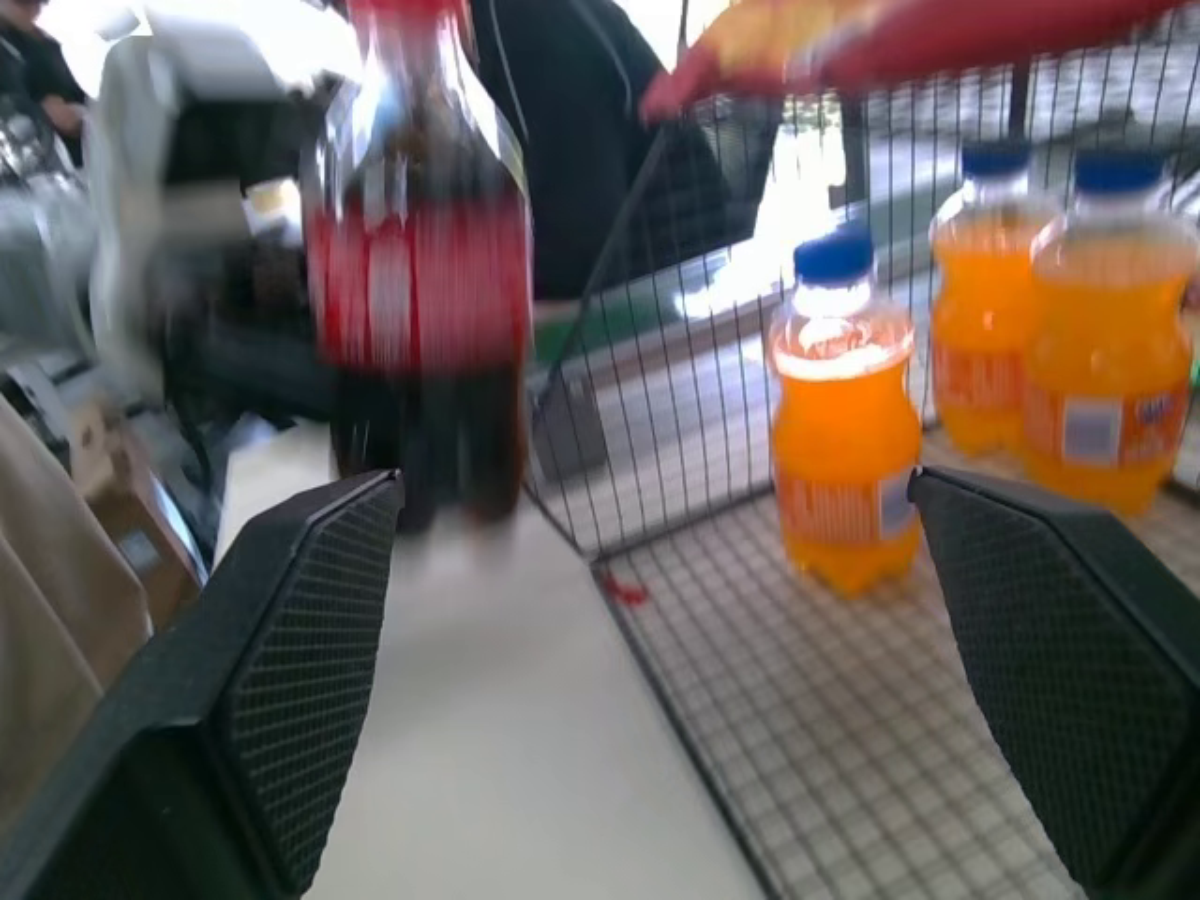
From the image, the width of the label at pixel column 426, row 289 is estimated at 3.7 cm.
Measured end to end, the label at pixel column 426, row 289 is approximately 5.2 cm.
